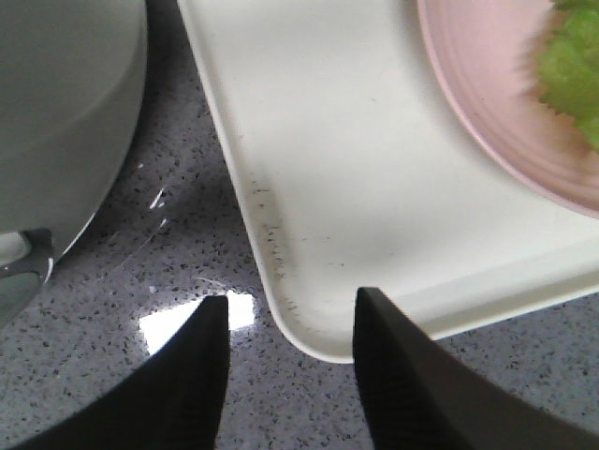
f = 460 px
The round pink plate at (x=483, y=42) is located 16.3 cm from the end effector's fingertips.
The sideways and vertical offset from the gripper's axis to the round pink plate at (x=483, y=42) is 9.0 cm to the right and 6.3 cm up.
